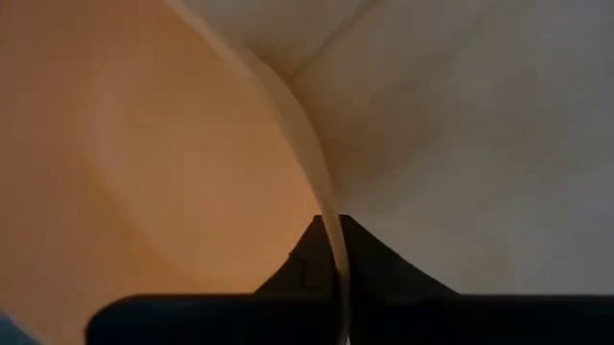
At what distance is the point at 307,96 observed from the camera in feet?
0.407

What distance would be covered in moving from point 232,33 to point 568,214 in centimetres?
14.7

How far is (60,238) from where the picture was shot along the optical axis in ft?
0.485

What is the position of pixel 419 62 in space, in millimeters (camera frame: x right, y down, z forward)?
(39, -39, 108)

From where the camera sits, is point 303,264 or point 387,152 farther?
point 387,152

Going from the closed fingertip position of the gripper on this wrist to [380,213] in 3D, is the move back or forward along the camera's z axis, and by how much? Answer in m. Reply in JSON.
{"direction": "forward", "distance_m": 0.031}

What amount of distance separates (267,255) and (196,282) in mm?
45

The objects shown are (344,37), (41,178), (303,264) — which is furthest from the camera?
(41,178)

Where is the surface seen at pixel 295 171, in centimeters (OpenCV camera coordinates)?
(-0.6, -0.2, 13.2)

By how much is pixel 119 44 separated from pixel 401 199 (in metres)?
0.135

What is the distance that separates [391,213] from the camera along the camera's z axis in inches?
5.45

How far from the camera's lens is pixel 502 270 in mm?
137

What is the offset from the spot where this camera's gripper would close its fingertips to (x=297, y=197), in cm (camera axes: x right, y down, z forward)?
(-1.5, -0.9, 2.8)

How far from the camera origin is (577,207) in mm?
116

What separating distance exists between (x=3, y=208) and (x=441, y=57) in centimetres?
19.3

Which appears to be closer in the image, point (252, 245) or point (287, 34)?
point (287, 34)

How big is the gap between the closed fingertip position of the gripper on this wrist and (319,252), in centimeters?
3.6

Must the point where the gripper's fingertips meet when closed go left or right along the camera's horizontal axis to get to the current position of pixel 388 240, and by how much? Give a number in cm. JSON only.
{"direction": "right", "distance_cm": 2.7}

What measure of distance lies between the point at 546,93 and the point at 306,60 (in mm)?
83

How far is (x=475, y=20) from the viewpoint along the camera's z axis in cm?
9.8

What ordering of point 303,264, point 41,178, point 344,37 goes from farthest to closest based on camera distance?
point 41,178, point 344,37, point 303,264

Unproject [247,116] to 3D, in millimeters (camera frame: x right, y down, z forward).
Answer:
(-25, -24, 127)

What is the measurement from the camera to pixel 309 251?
0.075 metres

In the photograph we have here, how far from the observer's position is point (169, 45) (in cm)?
12.3

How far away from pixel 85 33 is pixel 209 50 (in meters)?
0.055

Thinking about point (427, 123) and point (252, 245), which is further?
point (252, 245)

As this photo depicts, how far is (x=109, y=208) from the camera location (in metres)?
0.159
